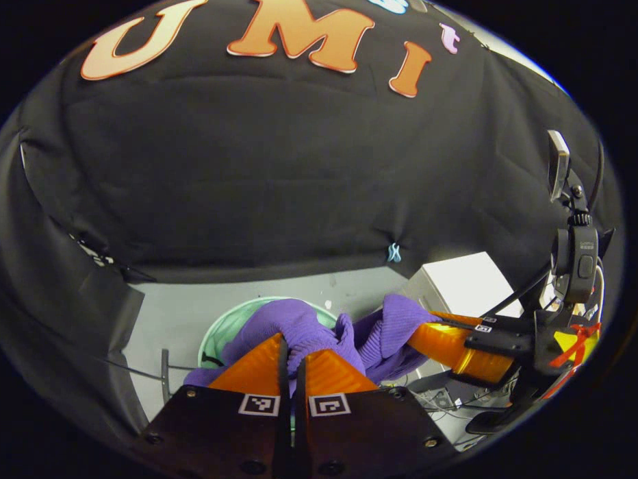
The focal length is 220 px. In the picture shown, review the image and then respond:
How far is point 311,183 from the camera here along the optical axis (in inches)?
27.03

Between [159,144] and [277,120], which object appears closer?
[159,144]

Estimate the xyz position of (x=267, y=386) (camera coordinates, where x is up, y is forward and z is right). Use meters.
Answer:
(-0.076, 0.076, -0.021)

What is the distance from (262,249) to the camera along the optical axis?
862mm

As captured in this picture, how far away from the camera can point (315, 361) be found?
107 mm

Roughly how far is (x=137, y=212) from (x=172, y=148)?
0.279 m

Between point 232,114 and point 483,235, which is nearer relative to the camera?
point 232,114

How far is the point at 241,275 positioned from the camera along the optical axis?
37.14 inches

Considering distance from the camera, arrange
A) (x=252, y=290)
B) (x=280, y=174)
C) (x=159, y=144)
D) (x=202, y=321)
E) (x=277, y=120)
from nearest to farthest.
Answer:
1. (x=159, y=144)
2. (x=277, y=120)
3. (x=280, y=174)
4. (x=202, y=321)
5. (x=252, y=290)

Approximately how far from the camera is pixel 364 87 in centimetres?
43.8

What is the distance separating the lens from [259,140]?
0.524 metres

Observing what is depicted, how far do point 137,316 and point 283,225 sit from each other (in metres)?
0.781

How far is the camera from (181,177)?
499 millimetres

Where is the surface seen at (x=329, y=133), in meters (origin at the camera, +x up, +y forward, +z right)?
(0.339, 0.556, 0.038)

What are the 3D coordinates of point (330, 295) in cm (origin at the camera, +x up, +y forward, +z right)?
(-34.3, 114.3, 6.9)

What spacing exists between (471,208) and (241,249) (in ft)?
3.630

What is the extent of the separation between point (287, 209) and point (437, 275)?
547mm

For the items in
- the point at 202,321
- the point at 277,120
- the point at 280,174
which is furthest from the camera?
the point at 202,321

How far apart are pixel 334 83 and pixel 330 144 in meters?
0.214

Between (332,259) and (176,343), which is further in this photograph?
(332,259)

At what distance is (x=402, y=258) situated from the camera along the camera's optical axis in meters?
1.187

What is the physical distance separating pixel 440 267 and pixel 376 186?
1.252 ft

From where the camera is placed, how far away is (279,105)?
1.503ft
